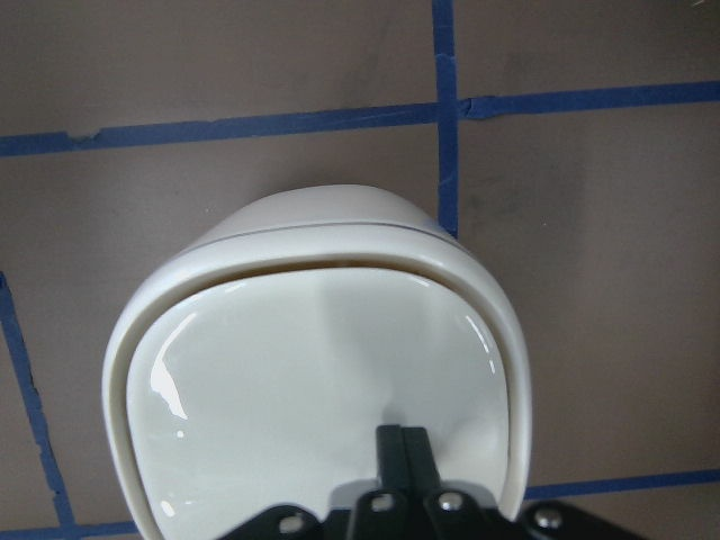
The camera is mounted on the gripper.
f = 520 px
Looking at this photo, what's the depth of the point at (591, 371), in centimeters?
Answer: 31.0 cm
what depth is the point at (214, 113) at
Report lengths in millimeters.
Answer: 257 mm
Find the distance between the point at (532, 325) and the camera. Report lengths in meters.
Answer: 0.299 m
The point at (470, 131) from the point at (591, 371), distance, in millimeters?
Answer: 161 mm
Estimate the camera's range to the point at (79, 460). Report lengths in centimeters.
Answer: 31.4 cm
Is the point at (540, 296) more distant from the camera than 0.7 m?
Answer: no
